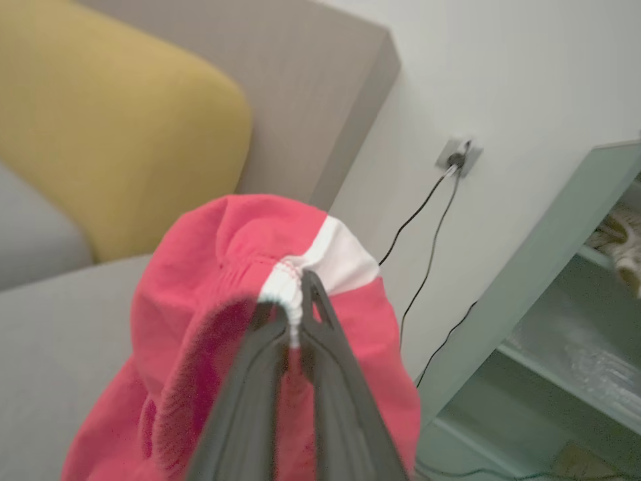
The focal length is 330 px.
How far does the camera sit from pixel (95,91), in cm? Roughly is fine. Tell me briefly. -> About 52 cm.
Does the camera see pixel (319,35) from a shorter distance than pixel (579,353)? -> Yes.
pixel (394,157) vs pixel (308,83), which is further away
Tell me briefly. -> Pixel (394,157), by depth.
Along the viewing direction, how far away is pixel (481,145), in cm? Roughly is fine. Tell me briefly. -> I'd estimate 89 cm.
